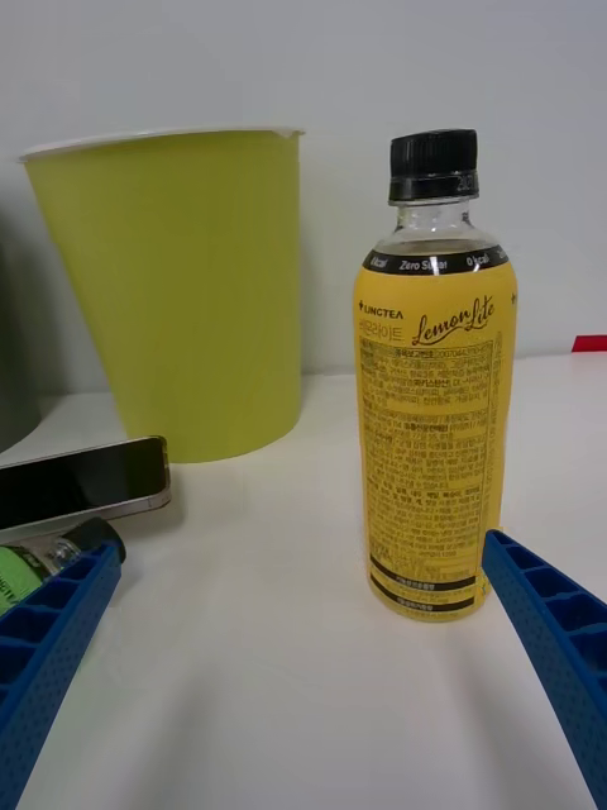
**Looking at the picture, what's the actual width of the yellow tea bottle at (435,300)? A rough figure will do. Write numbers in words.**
six centimetres

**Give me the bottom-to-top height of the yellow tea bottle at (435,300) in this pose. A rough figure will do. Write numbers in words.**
twenty centimetres

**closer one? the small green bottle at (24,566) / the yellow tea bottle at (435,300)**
the yellow tea bottle

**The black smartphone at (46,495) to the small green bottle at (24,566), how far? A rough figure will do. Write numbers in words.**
ten centimetres

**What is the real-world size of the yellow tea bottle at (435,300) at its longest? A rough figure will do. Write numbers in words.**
twenty centimetres

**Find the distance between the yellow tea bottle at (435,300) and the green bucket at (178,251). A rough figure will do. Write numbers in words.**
twenty centimetres

